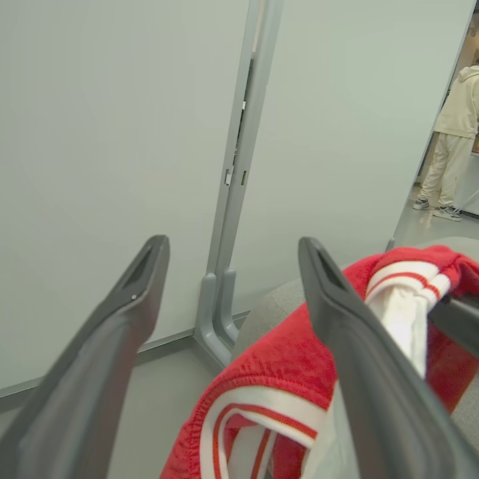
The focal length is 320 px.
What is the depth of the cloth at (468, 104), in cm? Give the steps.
Physical span ≈ 62.3 cm
Edge pixels: (462, 136), (476, 65)
Span in the image = √((476 − 462)² + (136 − 65)²) = 72 px
Depth = focal length × physical span ÷ span in the image = 320 × 62.3 ÷ 72 = 276.9 cm
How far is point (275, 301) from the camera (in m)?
0.576
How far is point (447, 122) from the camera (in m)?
3.083
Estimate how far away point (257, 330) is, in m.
0.563
